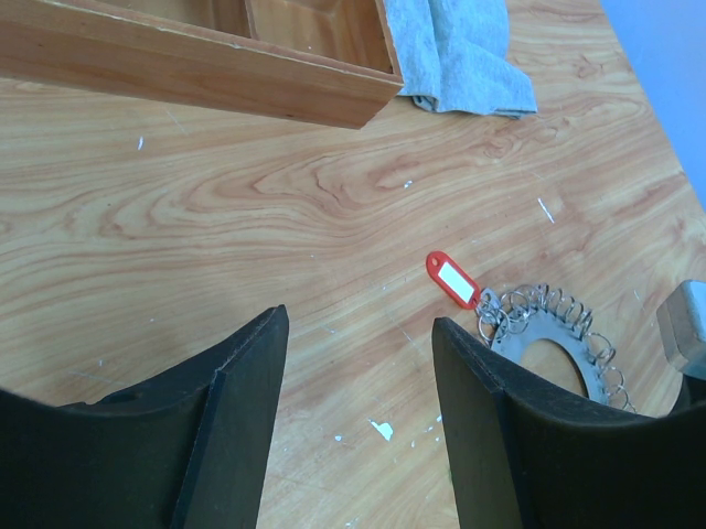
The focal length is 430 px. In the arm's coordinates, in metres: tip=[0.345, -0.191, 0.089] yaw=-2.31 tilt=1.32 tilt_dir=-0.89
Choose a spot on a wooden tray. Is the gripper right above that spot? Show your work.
Wooden tray: at (314, 61)
Going straight down, the gripper lands at: (277, 358)
Gap right in the image ≈ -0.015 m (measured parallel to the ground, though from here the point appears right of the landing spot)
Gap up in the image ≈ 0.138 m
Image right, in the arm's axes = (cos(yaw), sin(yaw)) = (cos(-2.31), sin(-2.31)) = (-0.674, -0.739)
Image up, in the arm's axes = (-sin(yaw), cos(yaw)) = (0.739, -0.674)
Move = gap right × image right + gap up × image up = -0.015 × (-0.674, -0.739) + 0.138 × (0.739, -0.674) = (0.112, -0.082) m
Target = tip + move = (0.345, -0.191) + (0.112, -0.082) = (0.457, -0.273) m
Length of the move = √(0.112² + (-0.082)²) = 0.139 m
Lined up (within 0.02 m)? 0.139 ≥ 0.02, so no
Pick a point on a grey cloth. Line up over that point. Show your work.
Grey cloth: at (449, 41)
Going straight down, the gripper lands at: (277, 358)
Gap right in the image ≈ 0.100 m
Gap up in the image ≈ 0.248 m
Image right, in the arm's axes = (cos(yaw), sin(yaw)) = (cos(-2.31), sin(-2.31)) = (-0.674, -0.739)
Image up, in the arm's axes = (-sin(yaw), cos(yaw)) = (0.739, -0.674)
Move = gap right × image right + gap up × image up = 0.100 × (-0.674, -0.739) + 0.248 × (0.739, -0.674) = (0.116, -0.241) m
Target = tip + move = (0.345, -0.191) + (0.116, -0.241) = (0.461, -0.432) m
Length of the move = √(0.116² + (-0.241)²) = 0.267 m
Lined up to begin with (within 0.02 m)? 0.267 ≥ 0.02, so no
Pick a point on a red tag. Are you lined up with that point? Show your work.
Red tag: at (442, 269)
Going straight down, the gripper lands at: (277, 358)
Gap right in the image ≈ 0.109 m
Gap up in the image ≈ 0.072 m
Image right, in the arm's axes = (cos(yaw), sin(yaw)) = (cos(-2.31), sin(-2.31)) = (-0.674, -0.739)
Image up, in the arm's axes = (-sin(yaw), cos(yaw)) = (0.739, -0.674)
Move = gap right × image right + gap up × image up = 0.109 × (-0.674, -0.739) + 0.072 × (0.739, -0.674) = (-0.020, -0.129) m
Target = tip + move = (0.345, -0.191) + (-0.020, -0.129) = (0.325, -0.320) m
Length of the move = √((-0.020)² + (-0.129)²) = 0.131 m
Lined up (within 0.02 m)? 0.131 ≥ 0.02, so no
